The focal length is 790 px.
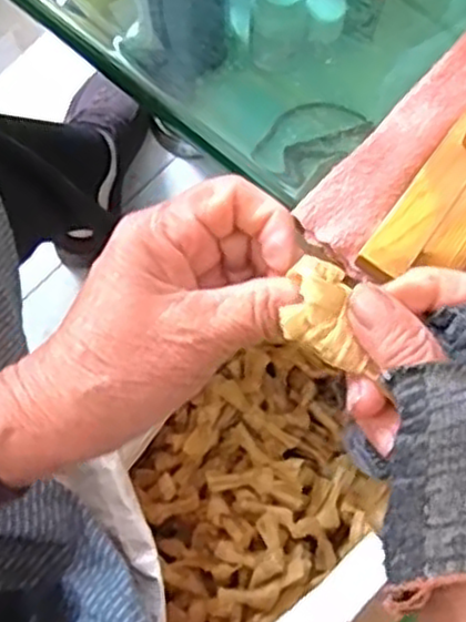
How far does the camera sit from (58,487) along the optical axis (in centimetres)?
52.2

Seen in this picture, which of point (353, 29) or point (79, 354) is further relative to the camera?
point (353, 29)

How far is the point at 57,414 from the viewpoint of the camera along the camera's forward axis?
0.278m

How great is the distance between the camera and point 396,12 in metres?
0.747

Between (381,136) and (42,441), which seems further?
(381,136)

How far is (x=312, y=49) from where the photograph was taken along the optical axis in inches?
29.74

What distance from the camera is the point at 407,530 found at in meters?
0.264

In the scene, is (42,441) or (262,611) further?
(262,611)

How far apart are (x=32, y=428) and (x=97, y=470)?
0.937 ft

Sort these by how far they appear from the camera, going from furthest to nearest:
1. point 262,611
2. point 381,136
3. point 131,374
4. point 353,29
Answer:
1. point 353,29
2. point 262,611
3. point 381,136
4. point 131,374

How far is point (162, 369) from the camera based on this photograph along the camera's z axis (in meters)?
0.278

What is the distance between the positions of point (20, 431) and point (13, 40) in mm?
821

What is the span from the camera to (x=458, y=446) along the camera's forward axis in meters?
0.256

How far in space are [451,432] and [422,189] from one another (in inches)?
6.92

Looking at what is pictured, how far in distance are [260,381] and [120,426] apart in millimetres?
463

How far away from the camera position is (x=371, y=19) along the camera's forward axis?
750 millimetres

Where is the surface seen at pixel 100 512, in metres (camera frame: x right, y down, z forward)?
(-0.090, 0.137, 0.557)

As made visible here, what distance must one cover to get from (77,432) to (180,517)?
465 millimetres

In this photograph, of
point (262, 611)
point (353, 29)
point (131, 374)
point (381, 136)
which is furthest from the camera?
point (353, 29)

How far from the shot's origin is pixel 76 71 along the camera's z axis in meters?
0.999

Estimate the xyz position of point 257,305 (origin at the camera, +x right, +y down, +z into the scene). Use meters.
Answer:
(0.009, -0.002, 0.284)

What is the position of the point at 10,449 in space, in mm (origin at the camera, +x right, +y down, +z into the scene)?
(-77, 47, 280)

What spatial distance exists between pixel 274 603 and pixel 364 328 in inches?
17.48
